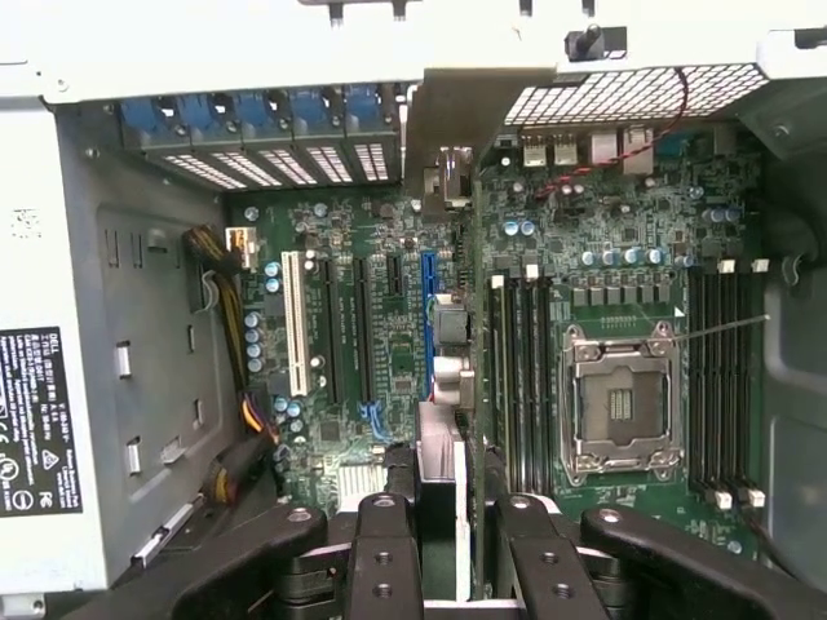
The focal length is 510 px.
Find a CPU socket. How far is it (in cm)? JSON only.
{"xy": [622, 425], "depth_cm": 31.5}
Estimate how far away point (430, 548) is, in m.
0.12
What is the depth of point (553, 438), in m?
0.32
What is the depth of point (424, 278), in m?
0.31
